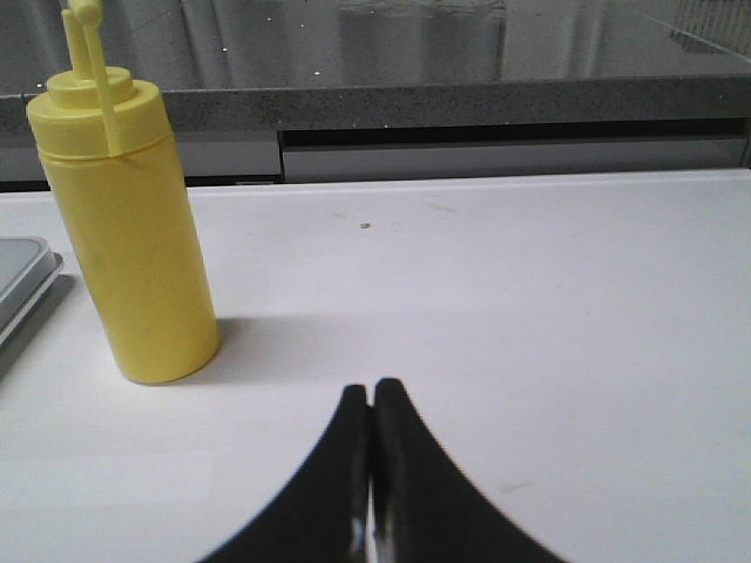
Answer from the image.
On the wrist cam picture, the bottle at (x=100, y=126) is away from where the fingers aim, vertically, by 39 mm up.
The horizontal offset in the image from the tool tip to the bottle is 125 mm left.
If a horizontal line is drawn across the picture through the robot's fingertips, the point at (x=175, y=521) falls below it.
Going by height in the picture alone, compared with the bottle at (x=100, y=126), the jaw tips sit lower.
